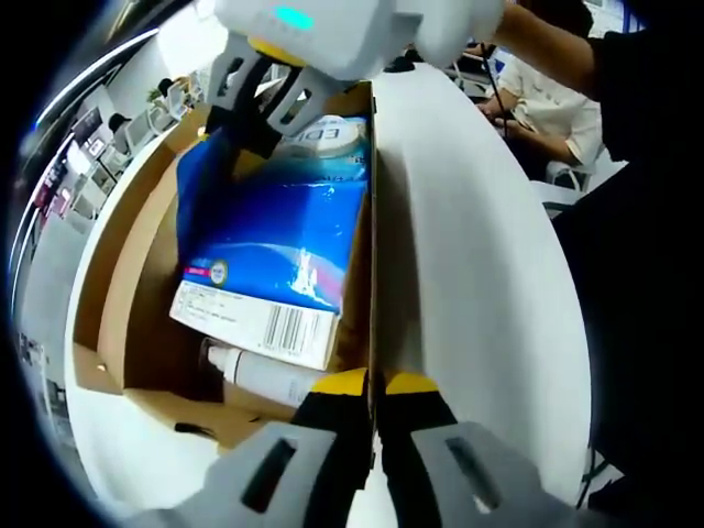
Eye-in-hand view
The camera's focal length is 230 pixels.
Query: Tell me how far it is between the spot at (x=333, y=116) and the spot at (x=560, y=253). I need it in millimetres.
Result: Roughly 277mm.
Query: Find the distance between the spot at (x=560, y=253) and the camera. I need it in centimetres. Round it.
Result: Estimated at 18cm.
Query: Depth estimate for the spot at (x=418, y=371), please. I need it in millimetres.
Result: That's 154mm.
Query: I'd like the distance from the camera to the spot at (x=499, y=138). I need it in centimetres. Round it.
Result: Roughly 27cm.
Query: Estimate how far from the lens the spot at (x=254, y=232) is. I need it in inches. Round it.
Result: Its depth is about 6in.
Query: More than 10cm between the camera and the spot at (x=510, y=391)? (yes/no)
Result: yes
